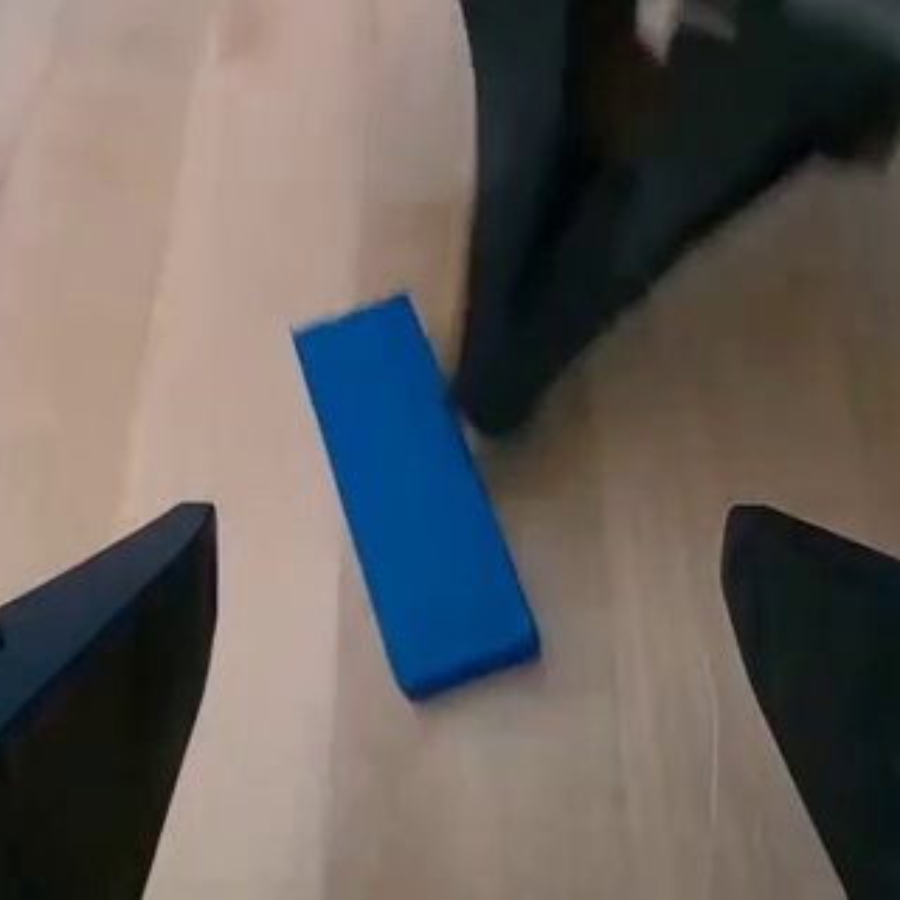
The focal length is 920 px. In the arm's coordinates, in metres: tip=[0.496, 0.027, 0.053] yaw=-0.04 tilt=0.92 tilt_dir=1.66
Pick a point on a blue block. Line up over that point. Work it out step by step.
Blue block: pixel (454, 617)
Going straight down, the gripper lands at: (495, 658)
Gap right in the picture ≈ -0.005 m
Gap up in the picture ≈ 0.007 m
Picture right, in the arm's axes = (cos(yaw), sin(yaw)) = (cos(-0.04), sin(-0.04)) = (0.999, -0.040)
Picture up, in the arm's axes = (-sin(yaw), cos(yaw)) = (0.040, 0.999)
Move = gap right × picture right + gap up × picture up = -0.005 × (0.999, -0.040) + 0.007 × (0.040, 0.999) = (-0.005, 0.007) m
New position = tip + move = (0.496, 0.027) + (-0.005, 0.007) = (0.491, 0.034) m
Distance to move = √((-0.005)² + 0.007²) = 0.009 m
Lined up before moving (within 0.02 m)? 0.009 < 0.02, so yes
